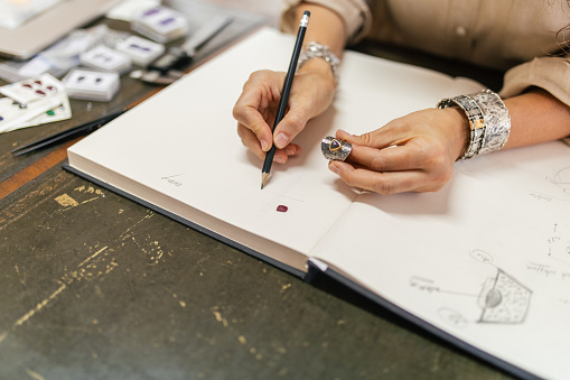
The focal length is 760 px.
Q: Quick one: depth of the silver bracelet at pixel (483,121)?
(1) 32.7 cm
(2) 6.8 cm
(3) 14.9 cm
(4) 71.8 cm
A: 4
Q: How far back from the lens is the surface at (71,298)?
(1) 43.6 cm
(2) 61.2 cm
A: 2
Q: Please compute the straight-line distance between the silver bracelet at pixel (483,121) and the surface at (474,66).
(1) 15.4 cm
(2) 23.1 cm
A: 2
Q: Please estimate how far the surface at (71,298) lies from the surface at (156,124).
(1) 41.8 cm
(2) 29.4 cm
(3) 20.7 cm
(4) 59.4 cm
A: 3
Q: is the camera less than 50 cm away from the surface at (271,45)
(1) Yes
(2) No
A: 2
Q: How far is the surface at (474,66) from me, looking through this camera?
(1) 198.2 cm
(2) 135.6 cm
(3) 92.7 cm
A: 3
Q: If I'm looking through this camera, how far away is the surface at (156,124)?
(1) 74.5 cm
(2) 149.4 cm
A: 1
